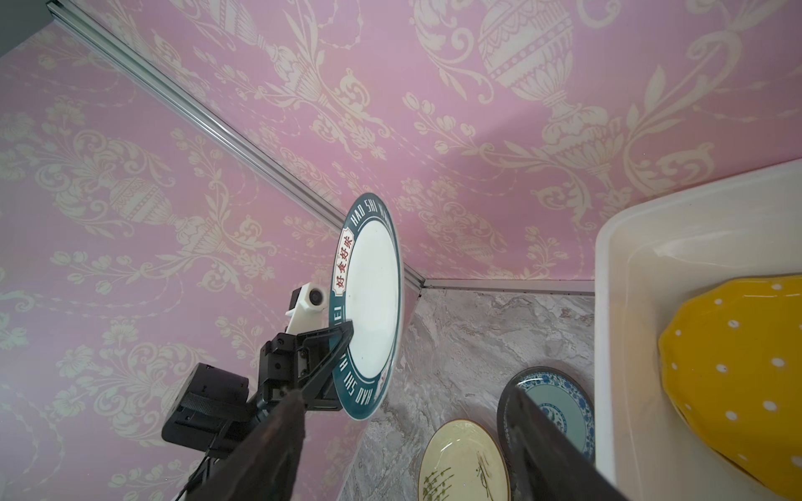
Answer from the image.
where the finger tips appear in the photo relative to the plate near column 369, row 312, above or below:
below
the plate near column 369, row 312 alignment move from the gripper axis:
left by 3 centimetres and down by 10 centimetres
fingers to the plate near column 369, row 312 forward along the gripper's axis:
16 centimetres
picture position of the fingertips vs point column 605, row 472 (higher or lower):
higher
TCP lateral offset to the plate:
left by 3 centimetres
